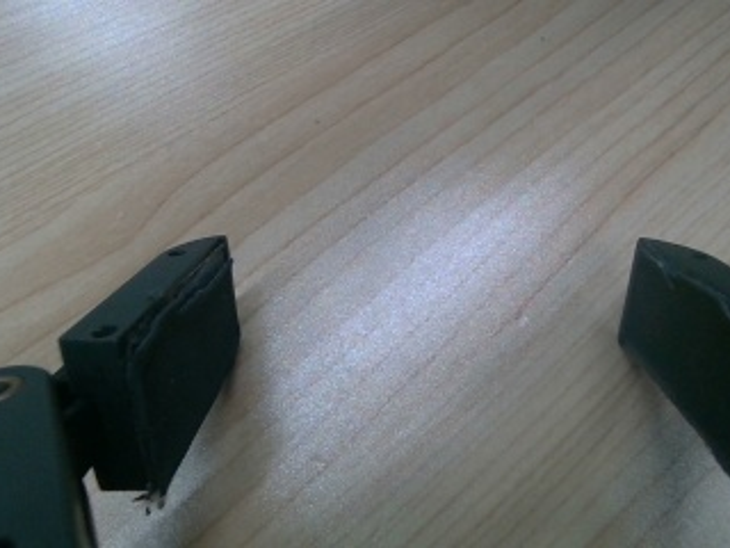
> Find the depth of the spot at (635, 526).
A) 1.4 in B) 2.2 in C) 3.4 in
C
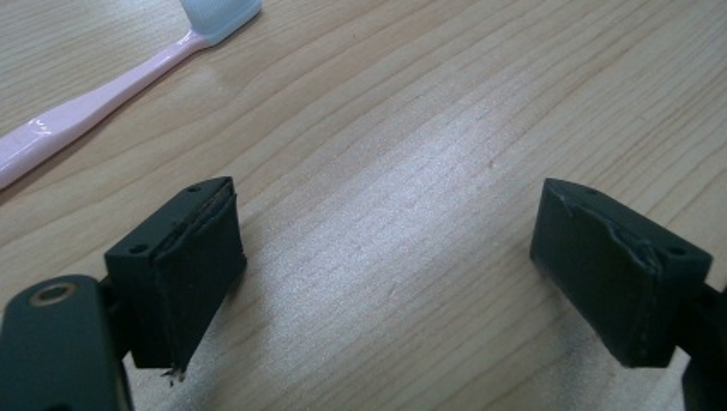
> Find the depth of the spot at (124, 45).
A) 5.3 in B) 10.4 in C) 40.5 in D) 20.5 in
A
